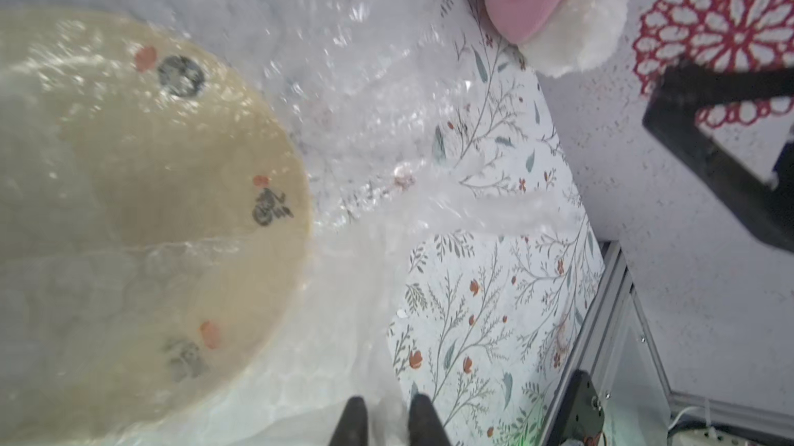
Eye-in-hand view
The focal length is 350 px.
Query: In the tool frame, what's the up-or-down component of the offset to the pale cream dinner plate at column 137, row 211 from the tool axis? In m, please. Digits only. Positive means down.
Result: -0.026
Query: Along the approach direction, how far must the gripper still advance to reach the pale cream dinner plate at column 137, row 211? In m, please. Digits only.
Result: 0.066
Query: Left or right: which way must the jaws travel to line up with the pale cream dinner plate at column 137, row 211?
Result: left
